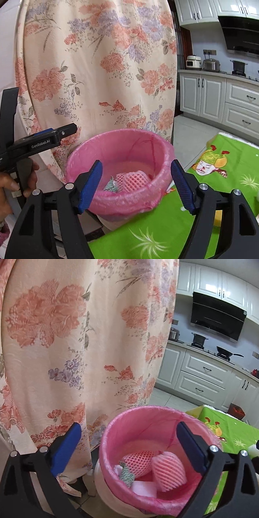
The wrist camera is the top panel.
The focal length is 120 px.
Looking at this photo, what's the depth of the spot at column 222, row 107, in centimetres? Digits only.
126.9
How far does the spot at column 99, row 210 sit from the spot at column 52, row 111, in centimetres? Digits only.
29.6
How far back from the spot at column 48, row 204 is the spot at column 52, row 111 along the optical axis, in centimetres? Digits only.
25.2
